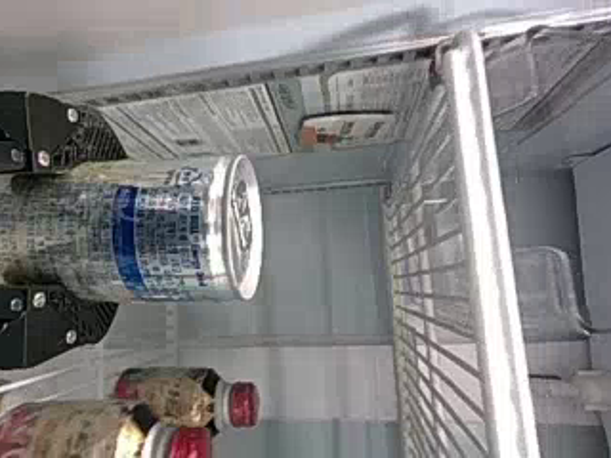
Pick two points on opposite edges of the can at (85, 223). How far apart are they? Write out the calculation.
Actual size ~ 4.7 cm
Opposite edges: (85, 165), (85, 296)
Size in the image = 296 - 165 = 131 px
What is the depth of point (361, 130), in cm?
31.9
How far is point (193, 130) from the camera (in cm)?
32.0
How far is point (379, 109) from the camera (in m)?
0.29
